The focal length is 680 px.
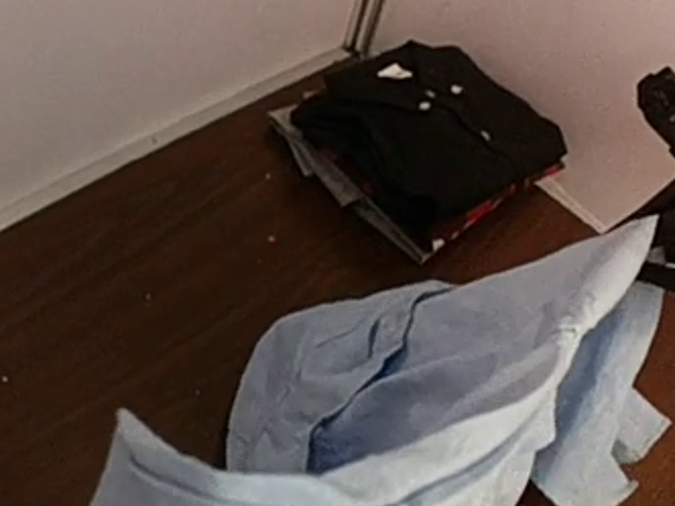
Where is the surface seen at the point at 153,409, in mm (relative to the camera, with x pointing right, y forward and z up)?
(-140, 506, -122)

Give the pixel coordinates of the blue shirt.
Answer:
(385,496)

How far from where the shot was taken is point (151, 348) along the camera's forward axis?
1.772 feet

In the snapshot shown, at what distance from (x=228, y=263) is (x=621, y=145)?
0.491 m

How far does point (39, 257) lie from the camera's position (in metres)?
0.567

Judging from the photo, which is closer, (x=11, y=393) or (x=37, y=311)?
(x=11, y=393)

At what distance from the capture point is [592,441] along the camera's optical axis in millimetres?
426

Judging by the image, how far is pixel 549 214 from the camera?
783 mm

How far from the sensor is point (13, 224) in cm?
58.0

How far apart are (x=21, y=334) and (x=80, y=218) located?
0.137m

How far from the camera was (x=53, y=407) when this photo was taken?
1.585 feet

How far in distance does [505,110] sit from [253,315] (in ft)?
1.270

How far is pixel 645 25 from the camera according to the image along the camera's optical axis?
696mm

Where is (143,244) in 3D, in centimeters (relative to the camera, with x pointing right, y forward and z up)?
(-17.7, 60.6, 0.7)

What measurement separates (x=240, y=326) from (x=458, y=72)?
407 mm

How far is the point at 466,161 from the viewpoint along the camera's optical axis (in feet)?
2.210

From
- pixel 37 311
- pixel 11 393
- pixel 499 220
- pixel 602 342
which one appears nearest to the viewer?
pixel 602 342

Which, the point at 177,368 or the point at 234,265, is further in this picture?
the point at 234,265
